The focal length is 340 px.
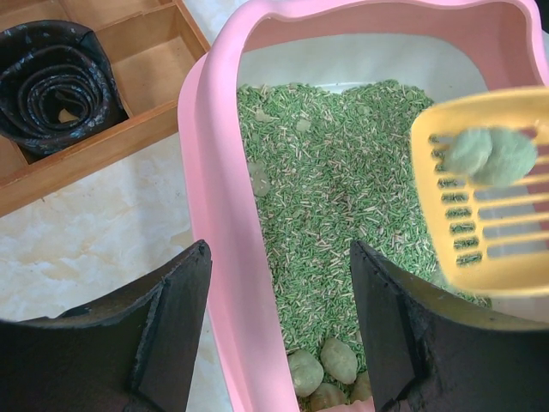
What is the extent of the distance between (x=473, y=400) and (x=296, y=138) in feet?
0.905

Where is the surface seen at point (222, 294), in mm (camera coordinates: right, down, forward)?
(-34, 53, 203)

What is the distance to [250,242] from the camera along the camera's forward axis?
0.171 metres

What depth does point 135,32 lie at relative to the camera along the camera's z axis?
0.978ft

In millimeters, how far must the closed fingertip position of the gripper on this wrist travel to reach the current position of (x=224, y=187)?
51

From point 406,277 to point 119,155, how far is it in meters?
0.272

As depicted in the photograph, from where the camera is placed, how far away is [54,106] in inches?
10.93

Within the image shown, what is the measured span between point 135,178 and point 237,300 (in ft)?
0.582

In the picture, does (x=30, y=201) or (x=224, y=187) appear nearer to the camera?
(x=224, y=187)

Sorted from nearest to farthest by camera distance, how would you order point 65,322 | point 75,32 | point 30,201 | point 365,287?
1. point 65,322
2. point 365,287
3. point 75,32
4. point 30,201

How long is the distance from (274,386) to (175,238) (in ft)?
0.538

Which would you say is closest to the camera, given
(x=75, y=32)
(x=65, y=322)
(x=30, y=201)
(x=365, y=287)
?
(x=65, y=322)

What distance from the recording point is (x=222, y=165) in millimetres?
178

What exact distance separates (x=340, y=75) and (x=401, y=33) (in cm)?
6.8

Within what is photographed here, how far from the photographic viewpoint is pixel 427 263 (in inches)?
12.06

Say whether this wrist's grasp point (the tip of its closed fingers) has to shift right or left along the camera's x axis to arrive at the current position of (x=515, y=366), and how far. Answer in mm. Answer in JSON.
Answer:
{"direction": "right", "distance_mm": 34}

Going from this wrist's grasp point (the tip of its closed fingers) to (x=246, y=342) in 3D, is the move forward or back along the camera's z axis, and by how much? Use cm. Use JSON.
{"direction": "forward", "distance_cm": 3.2}

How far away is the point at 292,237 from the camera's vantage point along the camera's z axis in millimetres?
299

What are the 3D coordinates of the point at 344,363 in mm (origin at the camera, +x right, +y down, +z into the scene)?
(53, 127, 270)

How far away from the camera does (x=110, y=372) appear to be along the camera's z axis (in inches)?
2.47

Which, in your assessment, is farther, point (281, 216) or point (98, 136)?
point (281, 216)

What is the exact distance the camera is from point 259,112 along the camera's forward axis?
1.015 ft

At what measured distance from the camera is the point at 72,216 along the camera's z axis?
0.286m

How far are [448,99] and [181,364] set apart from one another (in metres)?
0.352

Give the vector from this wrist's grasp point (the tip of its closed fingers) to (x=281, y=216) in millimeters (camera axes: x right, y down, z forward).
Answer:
(2, -10, 151)

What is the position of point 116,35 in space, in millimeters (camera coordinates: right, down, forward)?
(-142, -149, 289)

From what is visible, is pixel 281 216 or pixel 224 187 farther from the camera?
pixel 281 216
